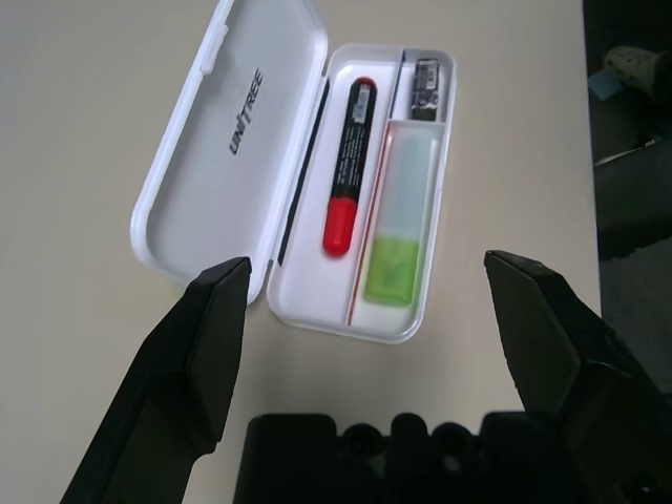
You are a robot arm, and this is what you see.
camera range to the marker seen at [345, 164]: 253mm
the marker seen at [345, 164] / the point at [280, 207] distance: 47mm
distance camera to the point at [294, 440]: 63mm
the point at [602, 377] depth from viewpoint: 74mm
closer to camera (the point at [515, 234] vs the point at [43, 186]): the point at [515, 234]
distance camera to the point at [280, 207]: 248mm
viewer distance to the point at [123, 217]: 272mm
